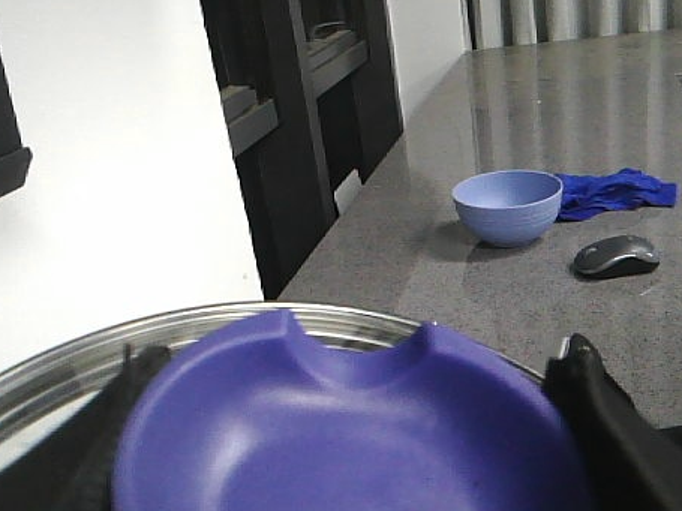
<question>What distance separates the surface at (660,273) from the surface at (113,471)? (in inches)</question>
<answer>About 34.3 inches.</answer>
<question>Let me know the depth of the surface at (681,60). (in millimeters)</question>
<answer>About 1881 millimeters.</answer>
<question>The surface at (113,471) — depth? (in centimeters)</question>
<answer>About 8.2 centimeters.</answer>
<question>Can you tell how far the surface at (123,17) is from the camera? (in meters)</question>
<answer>About 0.644 meters.</answer>
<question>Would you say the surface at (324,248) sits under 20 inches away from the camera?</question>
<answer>No.</answer>
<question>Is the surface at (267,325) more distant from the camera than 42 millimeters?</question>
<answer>Yes.</answer>
